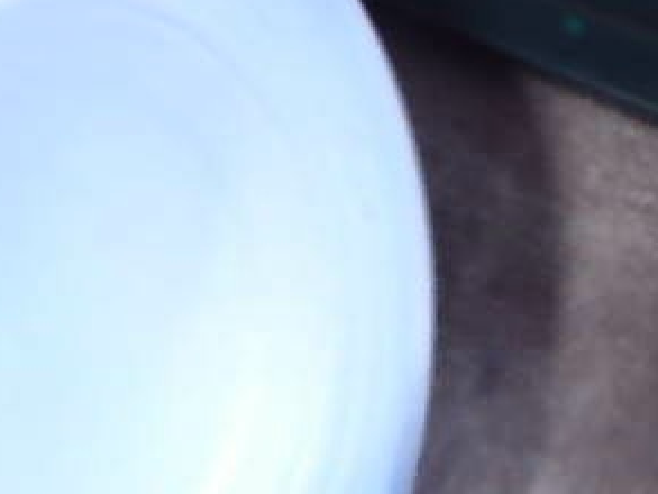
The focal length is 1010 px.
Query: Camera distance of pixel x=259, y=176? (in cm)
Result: 19.1 cm
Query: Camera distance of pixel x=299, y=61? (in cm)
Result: 18.3 cm
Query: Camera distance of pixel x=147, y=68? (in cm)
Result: 20.6 cm
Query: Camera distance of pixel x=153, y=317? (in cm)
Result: 20.0 cm
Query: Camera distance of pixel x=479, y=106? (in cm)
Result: 17.6 cm
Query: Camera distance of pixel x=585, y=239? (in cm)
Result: 16.5 cm
